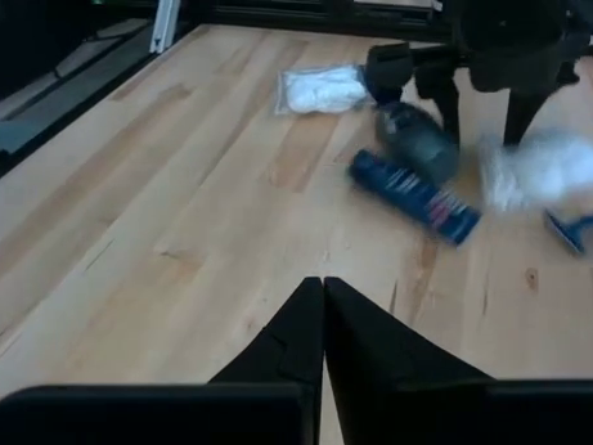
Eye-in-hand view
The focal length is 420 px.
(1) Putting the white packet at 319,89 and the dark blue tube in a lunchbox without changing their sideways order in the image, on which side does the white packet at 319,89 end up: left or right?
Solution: Left
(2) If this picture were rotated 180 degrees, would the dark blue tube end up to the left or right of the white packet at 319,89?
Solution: Left
